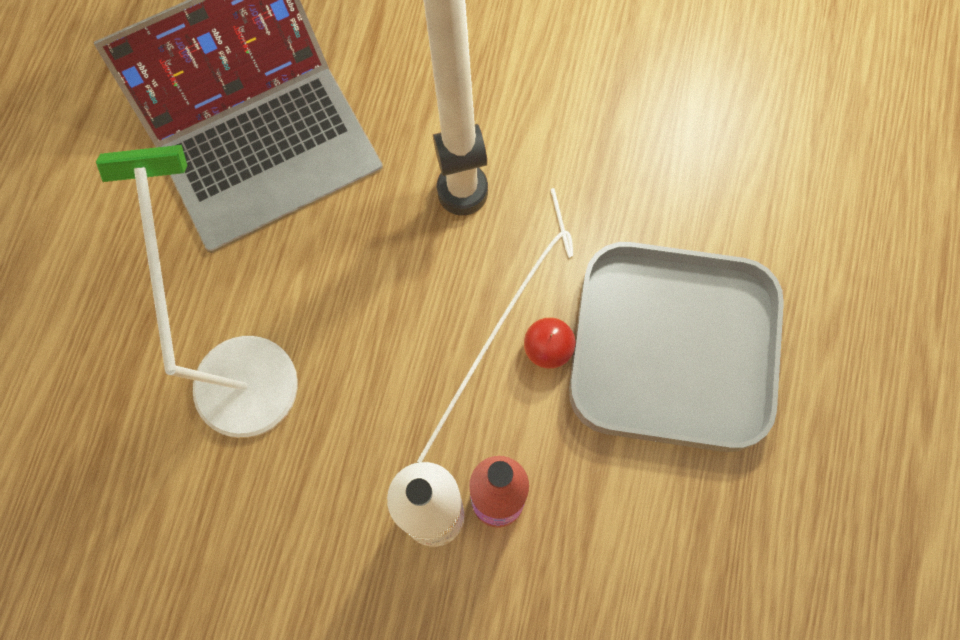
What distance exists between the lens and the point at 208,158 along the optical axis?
1.502 meters

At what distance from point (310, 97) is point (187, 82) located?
0.636 ft

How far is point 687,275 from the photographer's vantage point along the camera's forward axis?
144.8cm

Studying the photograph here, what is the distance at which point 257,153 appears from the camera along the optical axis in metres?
1.504

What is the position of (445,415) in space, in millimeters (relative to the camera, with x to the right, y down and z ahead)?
(-51, 142, 1384)

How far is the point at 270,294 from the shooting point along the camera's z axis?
1448 mm

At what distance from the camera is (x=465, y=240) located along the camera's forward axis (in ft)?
4.827

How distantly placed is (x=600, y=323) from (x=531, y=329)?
12.4cm

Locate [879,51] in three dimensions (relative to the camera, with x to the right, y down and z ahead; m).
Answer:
(0.672, -0.452, 1.563)

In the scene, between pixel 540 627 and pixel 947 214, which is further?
pixel 947 214

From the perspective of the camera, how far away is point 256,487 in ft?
4.468

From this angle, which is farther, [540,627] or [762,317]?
[762,317]

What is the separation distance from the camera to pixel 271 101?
1.531 m

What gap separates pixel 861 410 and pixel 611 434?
37.7 centimetres

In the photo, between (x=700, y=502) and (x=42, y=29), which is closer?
(x=700, y=502)

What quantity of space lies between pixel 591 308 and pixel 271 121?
23.81 inches

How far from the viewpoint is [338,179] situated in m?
1.491
